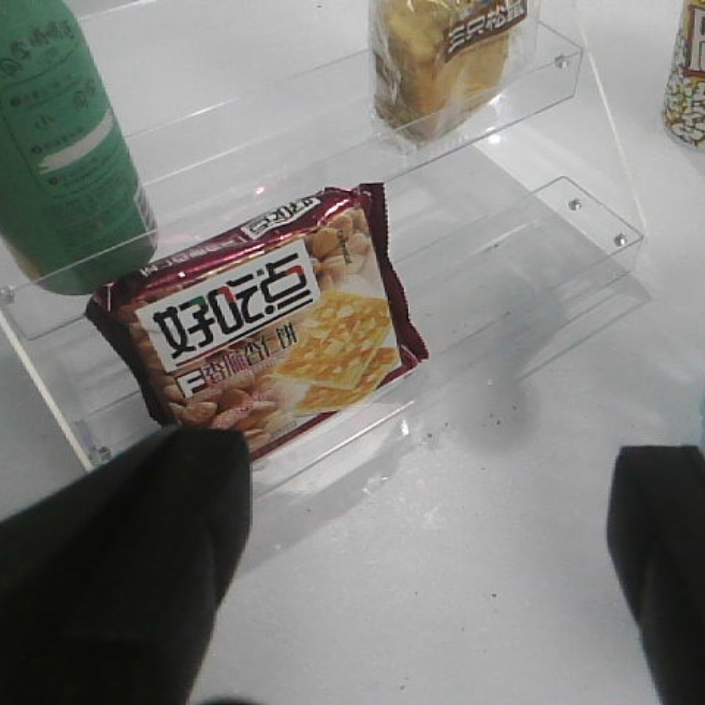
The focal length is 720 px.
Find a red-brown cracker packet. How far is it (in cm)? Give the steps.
Pixel: (262, 329)
Endpoints: (141, 388), (395, 276)
Size in the image = √((395 − 141)² + (388 − 276)²) = 278 px
True size ≈ 13.6 cm
Depth = focal length × true size / size in the image = 720 × 13.6 / 278 = 35.2 cm
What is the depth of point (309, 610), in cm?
35.2
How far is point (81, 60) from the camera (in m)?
0.28
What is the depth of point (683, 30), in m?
0.53
